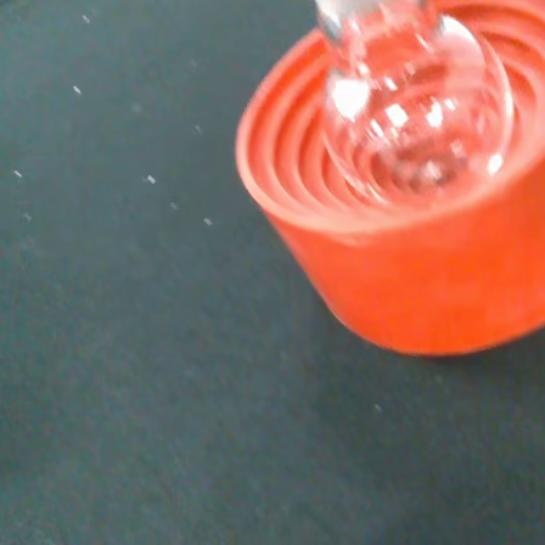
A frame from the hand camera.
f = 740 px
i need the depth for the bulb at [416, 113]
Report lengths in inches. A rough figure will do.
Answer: 7 in
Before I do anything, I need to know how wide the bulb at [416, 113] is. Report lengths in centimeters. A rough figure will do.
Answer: 5 cm
